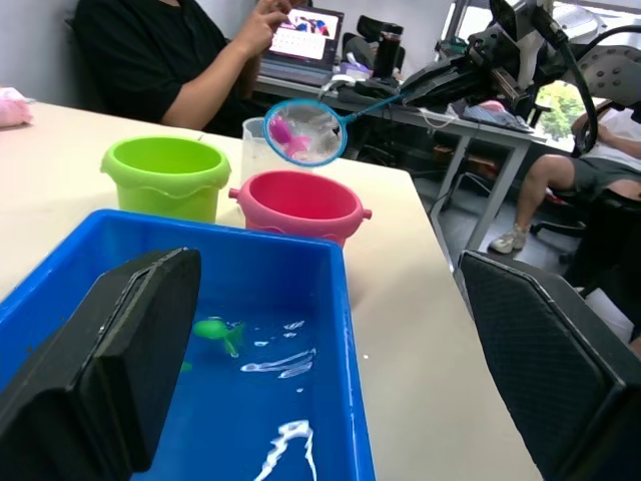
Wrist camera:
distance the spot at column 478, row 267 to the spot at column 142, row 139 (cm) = 40.4
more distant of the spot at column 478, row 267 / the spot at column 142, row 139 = spot at column 142, row 139
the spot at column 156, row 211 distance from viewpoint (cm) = 37.0
